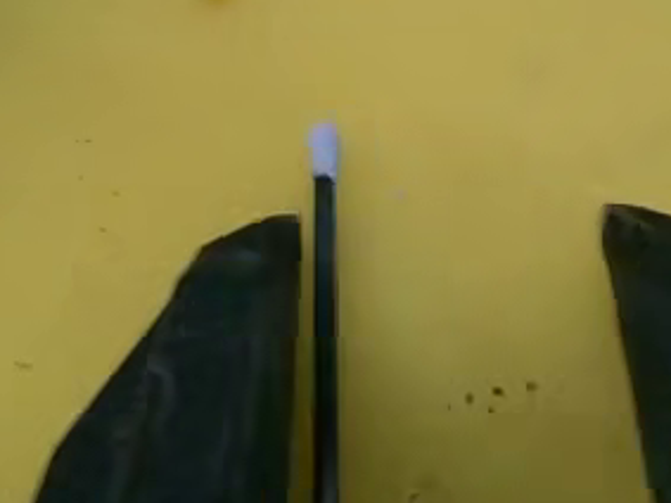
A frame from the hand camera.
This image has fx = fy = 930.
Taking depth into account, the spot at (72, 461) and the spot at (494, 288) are 55 millimeters apart.
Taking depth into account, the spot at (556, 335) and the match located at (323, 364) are 27 millimeters apart.
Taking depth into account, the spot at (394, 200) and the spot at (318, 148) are 11 millimeters apart.
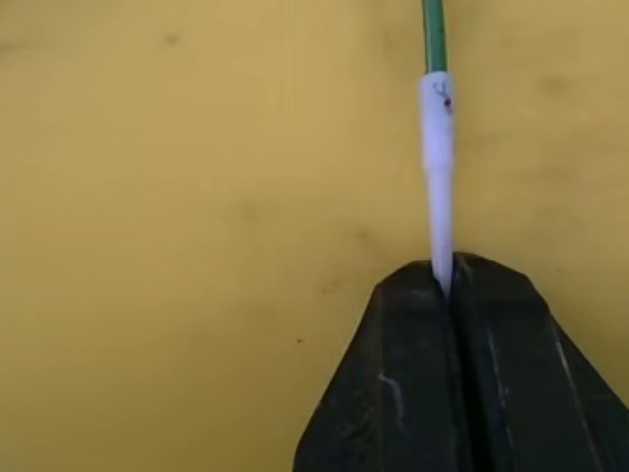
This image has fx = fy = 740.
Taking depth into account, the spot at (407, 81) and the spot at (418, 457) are 63 millimeters apart.
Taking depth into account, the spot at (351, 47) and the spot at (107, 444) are 66 millimeters apart.
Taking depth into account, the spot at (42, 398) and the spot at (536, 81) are 82 millimeters apart.
